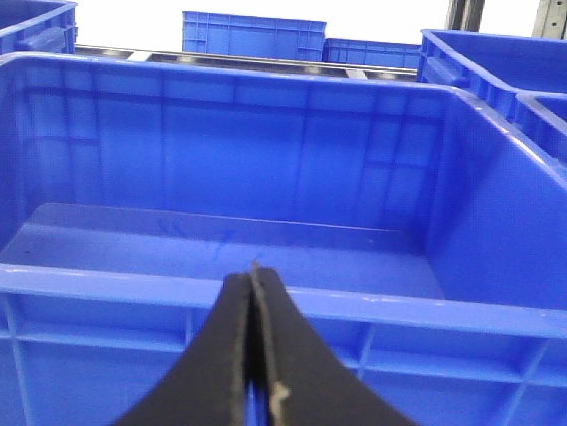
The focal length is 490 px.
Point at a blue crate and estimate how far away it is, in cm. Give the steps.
Pixel: (217, 33)
Endpoints: (182, 31), (323, 42)
Size in pixels = √((323 - 182)² + (42 - 31)²) = 141 px
Physical size ≈ 39.5 cm
Depth = focal length × physical size / size in pixels = 490 × 39.5 / 141 = 137.3 cm
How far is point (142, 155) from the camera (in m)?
0.491
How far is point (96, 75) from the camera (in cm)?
45.8
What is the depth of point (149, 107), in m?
0.469
